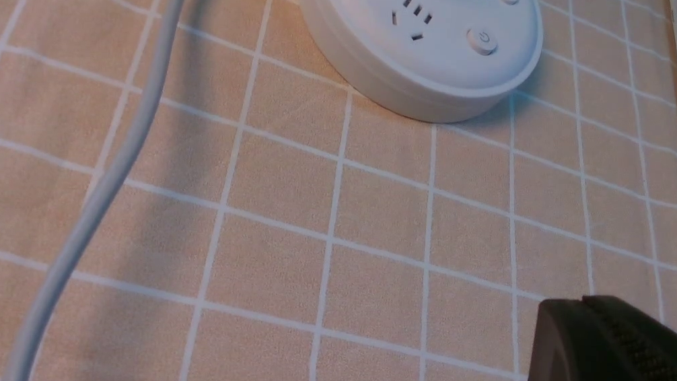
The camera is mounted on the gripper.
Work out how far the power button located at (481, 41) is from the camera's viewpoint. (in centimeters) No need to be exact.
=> about 29 cm
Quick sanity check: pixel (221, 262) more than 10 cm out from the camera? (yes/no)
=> yes
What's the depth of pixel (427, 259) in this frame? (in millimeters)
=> about 274 mm
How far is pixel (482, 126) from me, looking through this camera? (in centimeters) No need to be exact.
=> about 32 cm
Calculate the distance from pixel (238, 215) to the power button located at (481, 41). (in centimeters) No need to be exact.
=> about 14 cm
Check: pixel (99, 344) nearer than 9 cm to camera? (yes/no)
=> no
